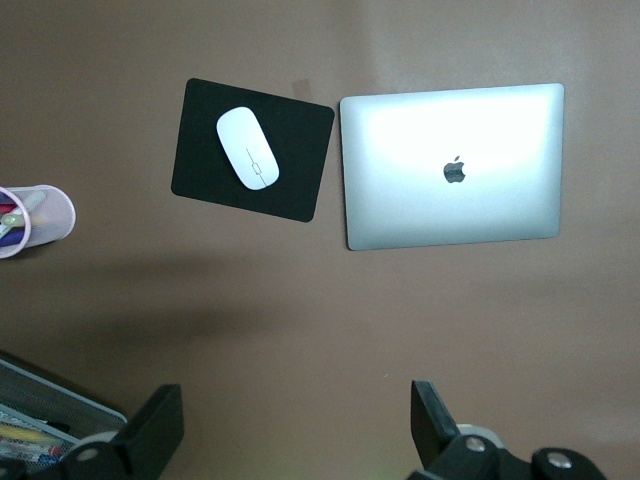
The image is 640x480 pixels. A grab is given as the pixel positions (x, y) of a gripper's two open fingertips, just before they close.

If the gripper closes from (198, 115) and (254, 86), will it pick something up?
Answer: No

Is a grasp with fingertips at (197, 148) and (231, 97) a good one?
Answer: No

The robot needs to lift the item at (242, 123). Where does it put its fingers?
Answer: [[224, 161], [274, 137]]

